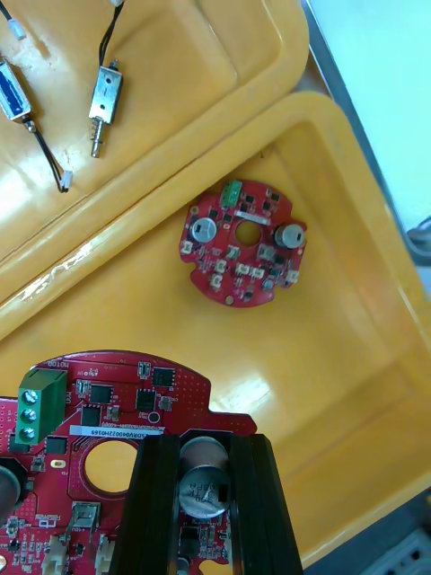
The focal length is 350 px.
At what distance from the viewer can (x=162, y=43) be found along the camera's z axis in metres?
0.220

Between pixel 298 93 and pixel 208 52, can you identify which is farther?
pixel 208 52

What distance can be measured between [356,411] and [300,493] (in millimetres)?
91

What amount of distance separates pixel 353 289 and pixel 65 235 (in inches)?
8.74

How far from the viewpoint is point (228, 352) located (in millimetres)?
288

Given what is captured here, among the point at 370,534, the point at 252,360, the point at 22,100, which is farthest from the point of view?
the point at 370,534

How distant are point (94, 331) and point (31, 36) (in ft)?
0.640

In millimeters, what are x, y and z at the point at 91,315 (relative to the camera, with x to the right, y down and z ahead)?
(-86, 27, 262)

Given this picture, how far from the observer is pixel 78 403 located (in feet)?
0.373

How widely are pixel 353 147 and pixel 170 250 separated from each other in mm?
135

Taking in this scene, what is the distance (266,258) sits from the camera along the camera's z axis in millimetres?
258

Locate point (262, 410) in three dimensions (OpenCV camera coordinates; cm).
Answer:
(4.9, 11.5, 30.9)

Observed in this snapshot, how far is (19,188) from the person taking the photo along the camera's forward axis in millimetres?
231

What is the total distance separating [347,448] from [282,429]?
0.067 meters

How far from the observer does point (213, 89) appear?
232 mm

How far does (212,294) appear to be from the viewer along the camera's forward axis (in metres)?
0.255

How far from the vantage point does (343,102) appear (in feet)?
0.762

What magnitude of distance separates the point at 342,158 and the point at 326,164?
1.1 cm

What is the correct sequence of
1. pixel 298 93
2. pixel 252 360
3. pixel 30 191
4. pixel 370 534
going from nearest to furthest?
pixel 298 93 → pixel 30 191 → pixel 252 360 → pixel 370 534

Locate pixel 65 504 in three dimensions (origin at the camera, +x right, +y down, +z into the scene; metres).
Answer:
(-0.047, 0.074, 0.115)

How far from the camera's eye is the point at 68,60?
0.706 ft

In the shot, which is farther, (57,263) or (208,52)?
(208,52)

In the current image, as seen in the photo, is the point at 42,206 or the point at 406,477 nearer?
the point at 42,206
